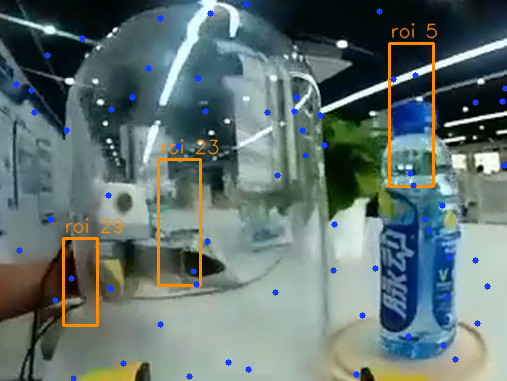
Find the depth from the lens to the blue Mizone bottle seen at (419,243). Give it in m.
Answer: Around 0.23 m
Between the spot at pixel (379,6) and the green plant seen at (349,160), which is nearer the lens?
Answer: The green plant seen at (349,160)
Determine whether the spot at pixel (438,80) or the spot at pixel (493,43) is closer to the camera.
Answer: The spot at pixel (493,43)
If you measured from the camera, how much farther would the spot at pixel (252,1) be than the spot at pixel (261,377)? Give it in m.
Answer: Around 2.78 m
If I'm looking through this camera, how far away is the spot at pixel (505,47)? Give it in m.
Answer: Around 3.14 m
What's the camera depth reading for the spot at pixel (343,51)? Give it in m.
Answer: Around 3.93 m
